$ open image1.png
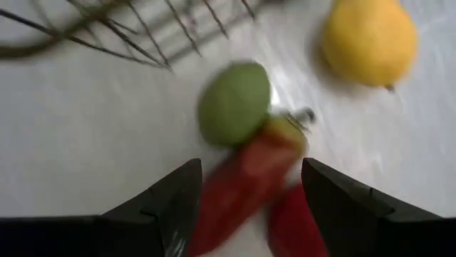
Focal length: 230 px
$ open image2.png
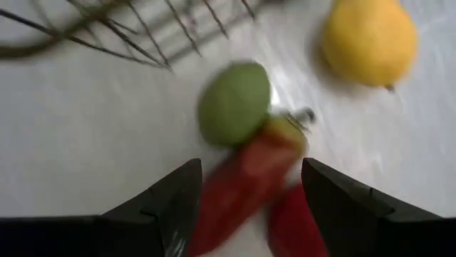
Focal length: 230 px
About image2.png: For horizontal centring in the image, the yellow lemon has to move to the left.
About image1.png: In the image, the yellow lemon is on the right.
